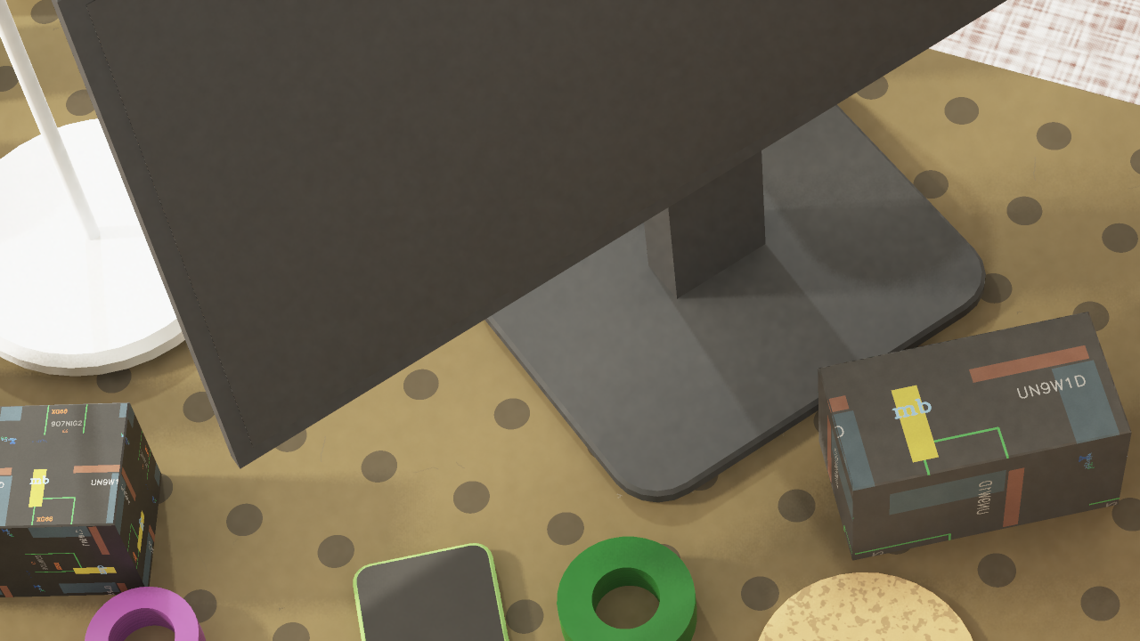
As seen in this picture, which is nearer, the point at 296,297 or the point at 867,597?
the point at 296,297

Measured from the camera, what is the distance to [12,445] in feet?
4.098

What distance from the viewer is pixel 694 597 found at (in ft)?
4.052

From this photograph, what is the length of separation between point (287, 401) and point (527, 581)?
0.546 feet

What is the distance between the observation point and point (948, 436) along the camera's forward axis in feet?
3.971

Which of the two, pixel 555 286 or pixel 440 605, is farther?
pixel 555 286

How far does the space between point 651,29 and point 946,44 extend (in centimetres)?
109.3

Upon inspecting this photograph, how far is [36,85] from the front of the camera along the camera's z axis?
1266 millimetres

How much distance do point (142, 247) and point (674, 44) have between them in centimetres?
35.3

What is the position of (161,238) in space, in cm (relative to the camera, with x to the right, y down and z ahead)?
(-16.0, -3.2, 104.0)

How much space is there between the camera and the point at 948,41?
7.181 ft

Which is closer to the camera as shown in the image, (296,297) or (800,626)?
(296,297)

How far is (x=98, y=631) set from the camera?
1.252 metres

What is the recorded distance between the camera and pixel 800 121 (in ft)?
4.141

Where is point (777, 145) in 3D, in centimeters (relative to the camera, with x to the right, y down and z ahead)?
(10.8, -9.1, 138.0)

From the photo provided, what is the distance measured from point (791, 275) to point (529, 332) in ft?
0.442

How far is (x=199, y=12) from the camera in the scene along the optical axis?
959 mm
